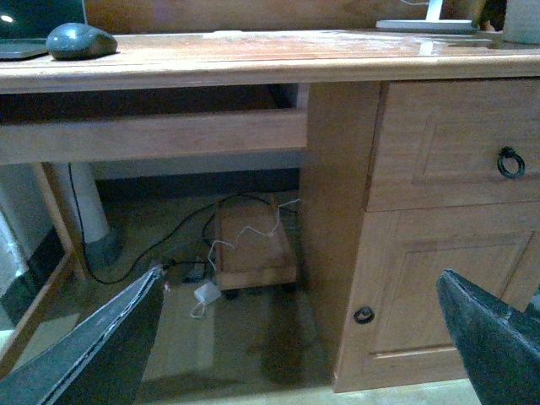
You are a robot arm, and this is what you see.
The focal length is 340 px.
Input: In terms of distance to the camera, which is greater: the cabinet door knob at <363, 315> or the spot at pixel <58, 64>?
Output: The cabinet door knob at <363, 315>, it's more distant.
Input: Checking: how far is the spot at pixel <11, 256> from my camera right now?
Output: 950 mm, roughly.
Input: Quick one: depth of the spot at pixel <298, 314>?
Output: Depth: 978 mm.
